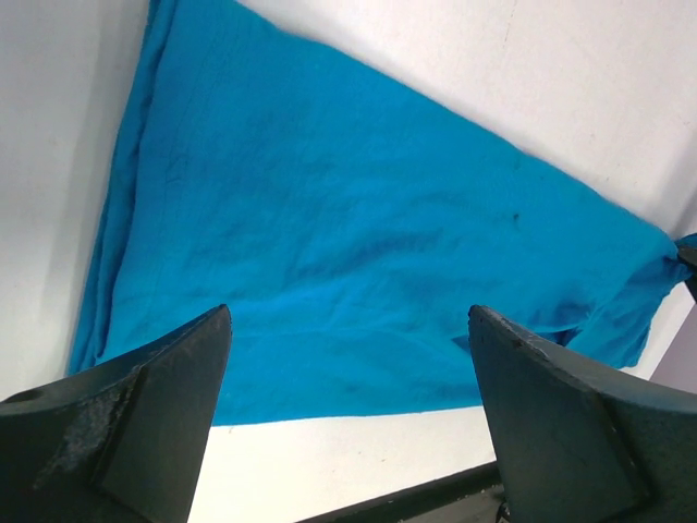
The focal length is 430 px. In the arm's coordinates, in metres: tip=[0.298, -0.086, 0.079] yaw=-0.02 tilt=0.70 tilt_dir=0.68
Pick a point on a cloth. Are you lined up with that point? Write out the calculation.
Cloth: pixel (328, 218)
Going straight down, the gripper lands at: (272, 251)
Gap right in the picture ≈ 0.031 m
Gap up in the picture ≈ 0.010 m
Picture right, in the arm's axes = (cos(yaw), sin(yaw)) = (cos(-0.02), sin(-0.02)) = (1.000, -0.020)
Picture up, in the arm's axes = (-sin(yaw), cos(yaw)) = (0.020, 1.000)
Move = gap right × picture right + gap up × picture up = 0.031 × (1.000, -0.020) + 0.010 × (0.020, 1.000) = (0.031, 0.009) m
Goal = tip + move = (0.298, -0.086) + (0.031, 0.009) = (0.329, -0.077) m
Length of the move = √(0.031² + 0.009²) = 0.032 m
Lined up (within 0.02 m)? 0.032 ≥ 0.02, so no
